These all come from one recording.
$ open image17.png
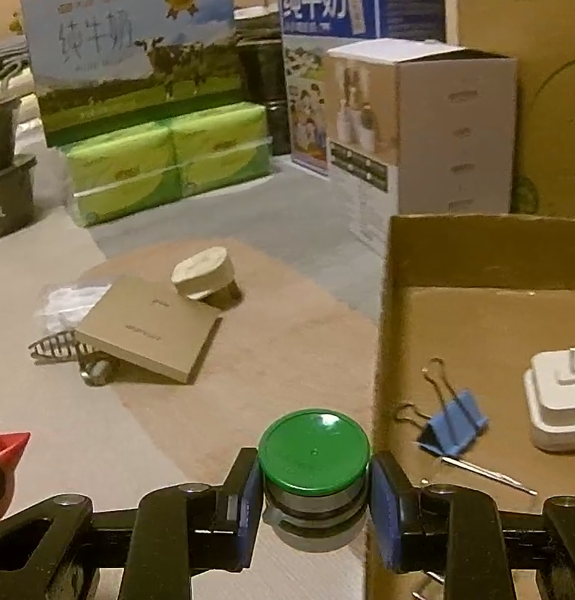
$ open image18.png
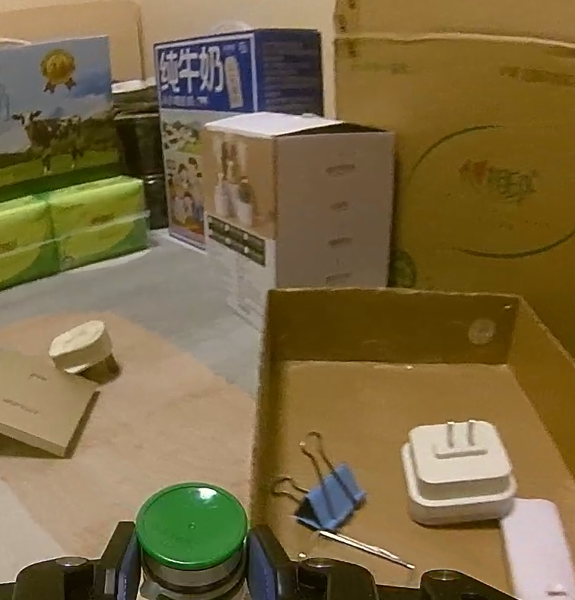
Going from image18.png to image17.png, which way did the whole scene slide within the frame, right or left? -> right
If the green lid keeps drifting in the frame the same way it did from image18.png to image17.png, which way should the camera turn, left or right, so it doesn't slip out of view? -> right
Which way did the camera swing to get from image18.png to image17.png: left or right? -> left
